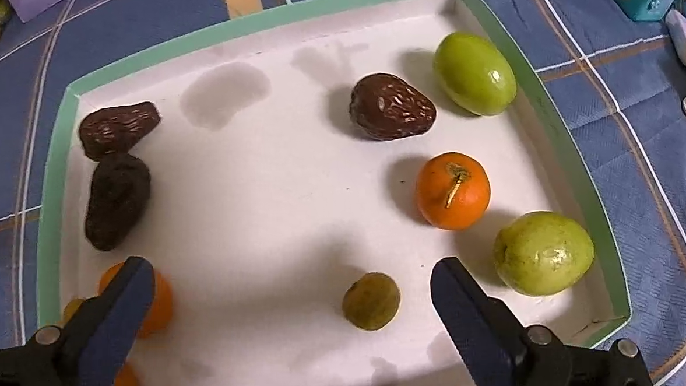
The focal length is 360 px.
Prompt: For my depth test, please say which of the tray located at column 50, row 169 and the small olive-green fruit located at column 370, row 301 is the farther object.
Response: tray

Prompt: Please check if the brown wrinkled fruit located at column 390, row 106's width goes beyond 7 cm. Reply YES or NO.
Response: NO

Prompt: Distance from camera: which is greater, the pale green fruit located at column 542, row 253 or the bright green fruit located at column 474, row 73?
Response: bright green fruit

